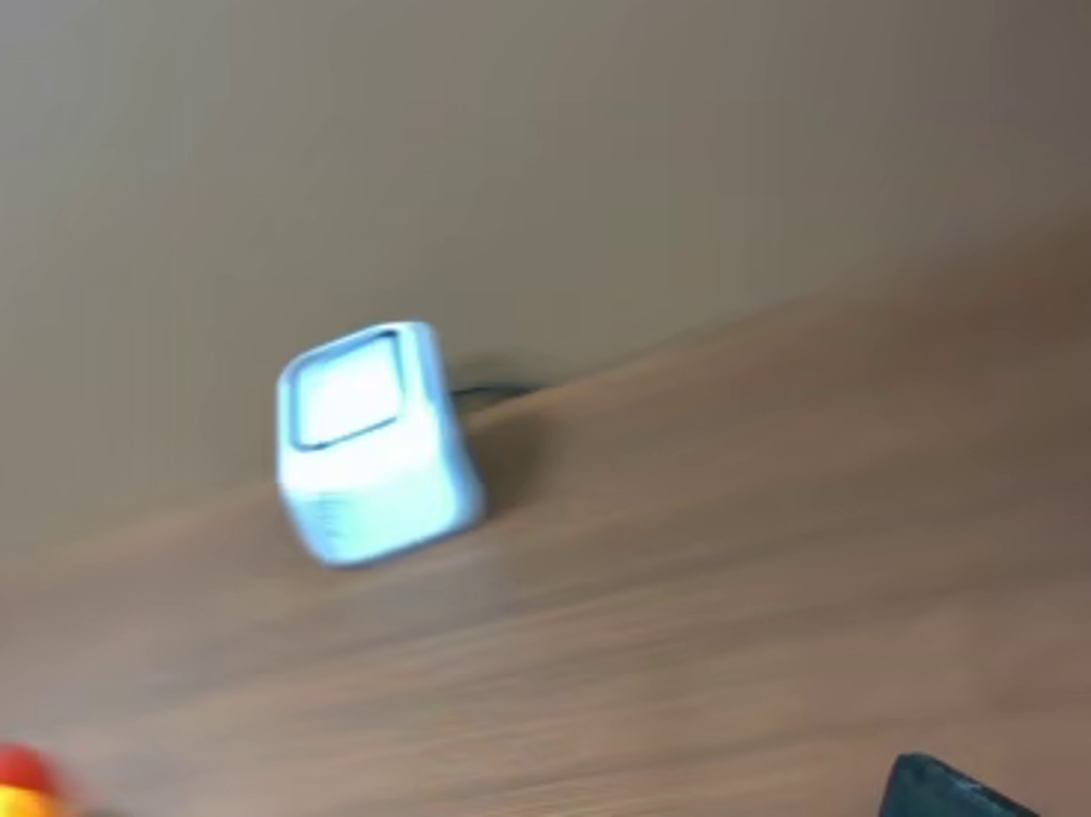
I'm about to grab the white barcode scanner. How wide is it? Give it in millimetres. A rough figure will do.
Answer:
101
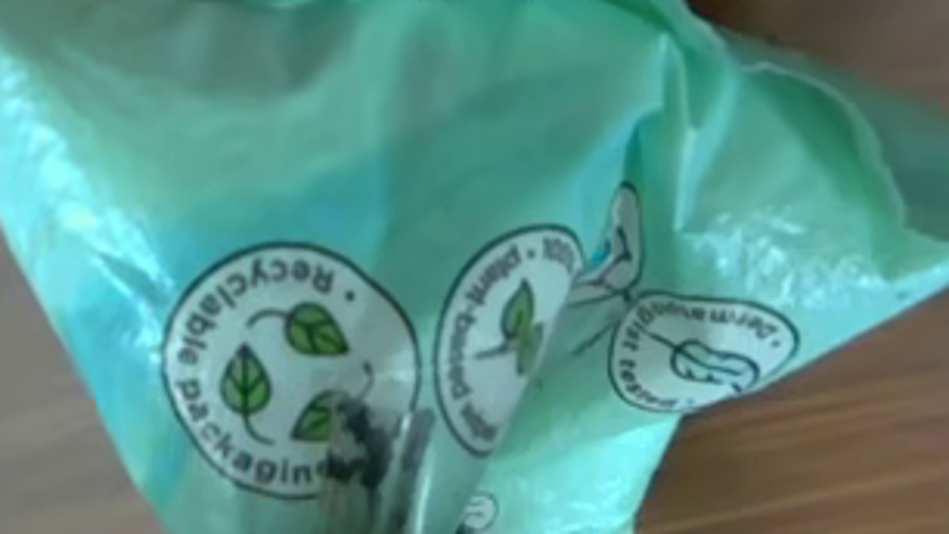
I'm about to grab the printed label at (293, 333). How wide is it? Give it in millimetres. A rough figure will do.
Answer:
15
